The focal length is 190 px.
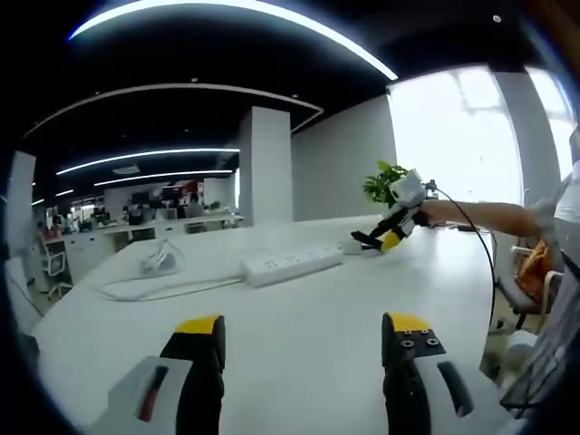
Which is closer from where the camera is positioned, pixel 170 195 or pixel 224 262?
pixel 224 262

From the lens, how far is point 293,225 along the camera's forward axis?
113.6 centimetres

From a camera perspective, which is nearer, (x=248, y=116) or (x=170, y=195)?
(x=248, y=116)

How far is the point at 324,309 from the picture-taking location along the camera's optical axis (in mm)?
225

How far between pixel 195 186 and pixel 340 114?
13.152 feet

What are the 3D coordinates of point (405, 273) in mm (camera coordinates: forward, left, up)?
(310, -197, -82)

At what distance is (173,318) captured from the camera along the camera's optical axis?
18.6cm

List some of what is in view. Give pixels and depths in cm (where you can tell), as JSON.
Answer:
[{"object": "white cord", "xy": [151, 298]}, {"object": "white strip", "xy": [291, 264], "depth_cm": 34.0}, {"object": "white counter", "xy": [300, 335], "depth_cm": 17.5}, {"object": "green plant", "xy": [384, 181], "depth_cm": 97.5}]

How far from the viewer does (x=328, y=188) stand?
10.964ft

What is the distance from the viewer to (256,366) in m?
0.129

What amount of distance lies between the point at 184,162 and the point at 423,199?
5.618 metres

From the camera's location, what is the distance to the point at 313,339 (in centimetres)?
16.7

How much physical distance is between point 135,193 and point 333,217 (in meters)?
5.130

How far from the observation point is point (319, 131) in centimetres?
330.4

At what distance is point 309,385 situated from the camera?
0.355 feet

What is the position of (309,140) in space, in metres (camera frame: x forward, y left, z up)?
(3.576, -0.211, 1.783)

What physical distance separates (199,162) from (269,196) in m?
3.154
